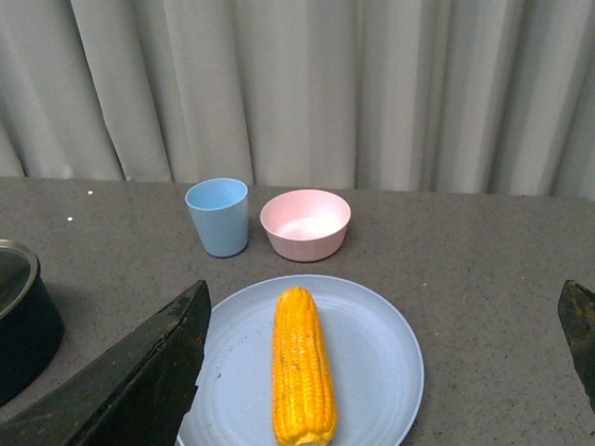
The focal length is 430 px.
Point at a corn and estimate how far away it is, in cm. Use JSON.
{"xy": [303, 402], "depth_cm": 32.6}
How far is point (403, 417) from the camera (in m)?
0.345
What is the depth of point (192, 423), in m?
0.347
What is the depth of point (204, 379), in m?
0.388
